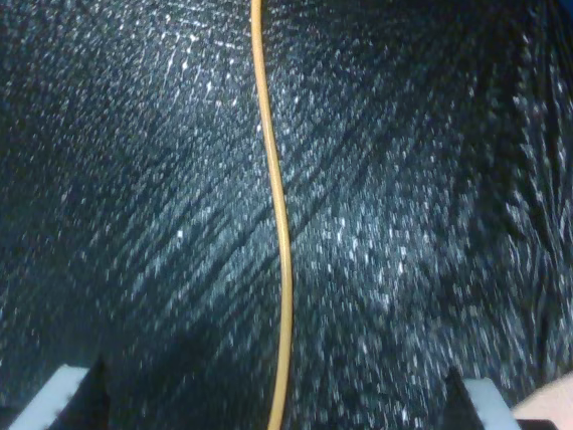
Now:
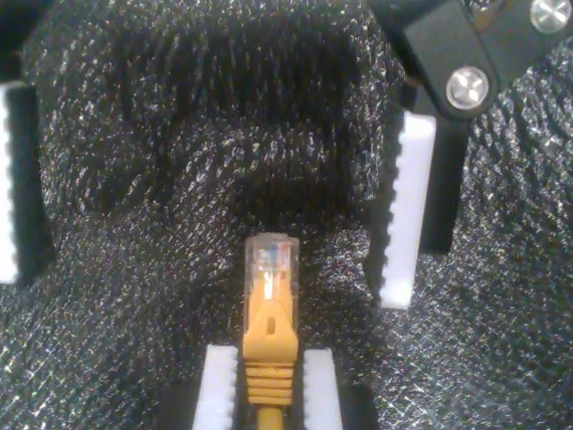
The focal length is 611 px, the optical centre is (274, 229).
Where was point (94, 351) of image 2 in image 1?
out of view
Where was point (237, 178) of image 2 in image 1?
out of view
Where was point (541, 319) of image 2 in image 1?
out of view
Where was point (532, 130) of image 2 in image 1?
out of view
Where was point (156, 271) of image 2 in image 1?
out of view
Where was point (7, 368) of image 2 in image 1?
out of view
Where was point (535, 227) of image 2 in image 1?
out of view
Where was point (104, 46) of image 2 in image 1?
out of view
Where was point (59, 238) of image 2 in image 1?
out of view
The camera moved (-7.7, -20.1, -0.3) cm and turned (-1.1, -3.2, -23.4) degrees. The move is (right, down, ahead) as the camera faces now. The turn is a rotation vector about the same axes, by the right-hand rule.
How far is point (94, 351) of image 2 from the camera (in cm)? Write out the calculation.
Match in image 1: out of view, so can't triangulate
Depth by eye ≈ 39.5 cm
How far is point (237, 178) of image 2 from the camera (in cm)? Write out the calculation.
Match in image 1: out of view, so can't triangulate
Depth by eye ≈ 39.9 cm
